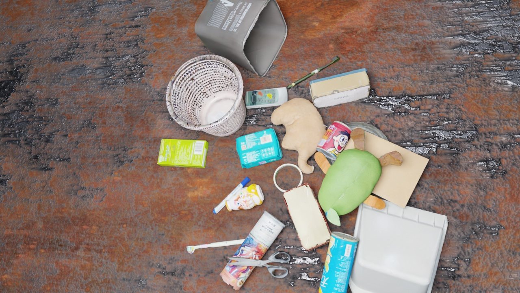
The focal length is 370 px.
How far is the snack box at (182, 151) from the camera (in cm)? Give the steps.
Opposite edges: (159, 151), (206, 154)
True size parallel to the image plane ~ 15.2 cm
Apparent size = sqrt((206 - 159)**2 + (154 - 151)**2) = 47 px
Depth = focal length * true size / apparent size = 370 * 15.2 / 47 = 119.7 cm
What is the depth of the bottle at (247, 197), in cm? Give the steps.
Opposite edges: (226, 207), (262, 192)
True size parallel to the image plane ~ 11.4 cm
Apparent size = sqrt((262 - 226)**2 + (207 - 192)**2) = 39 px
Depth = focal length * true size / apparent size = 370 * 11.4 / 39 = 108.2 cm
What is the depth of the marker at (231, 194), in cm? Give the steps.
Opposite edges: (213, 213), (248, 178)
True size parallel to the image plane ~ 14.7 cm
Apparent size = sqrt((248 - 213)**2 + (213 - 178)**2) = 49 px
Depth = focal length * true size / apparent size = 370 * 14.7 / 49 = 111.0 cm
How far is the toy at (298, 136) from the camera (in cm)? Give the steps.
Opposite edges: (282, 104), (313, 171)
True size parallel to the image plane ~ 21.6 cm
Apparent size = sqrt((313 - 282)**2 + (171 - 104)**2) = 74 px
Depth = focal length * true size / apparent size = 370 * 21.6 / 74 = 108.0 cm
